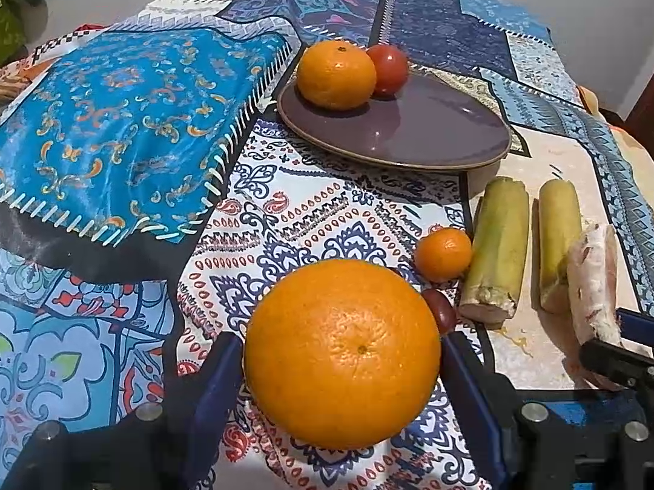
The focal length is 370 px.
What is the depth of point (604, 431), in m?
0.061
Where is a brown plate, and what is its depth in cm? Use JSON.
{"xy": [435, 129], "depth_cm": 30.6}
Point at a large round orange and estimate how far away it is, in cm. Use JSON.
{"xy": [341, 364], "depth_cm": 9.5}
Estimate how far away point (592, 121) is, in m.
0.402
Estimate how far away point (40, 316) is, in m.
0.153
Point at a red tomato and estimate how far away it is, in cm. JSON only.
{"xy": [391, 63], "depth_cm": 31.5}
